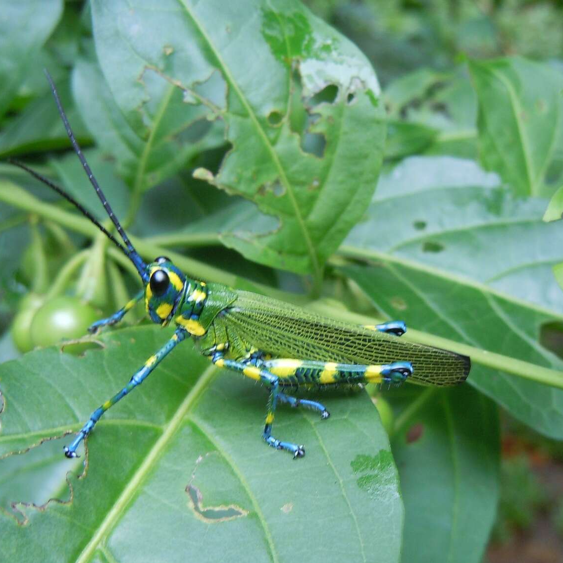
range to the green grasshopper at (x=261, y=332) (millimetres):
109
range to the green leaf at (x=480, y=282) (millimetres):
114
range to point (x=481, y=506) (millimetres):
119
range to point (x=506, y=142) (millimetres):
129
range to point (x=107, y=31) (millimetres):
100
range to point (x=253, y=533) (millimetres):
88
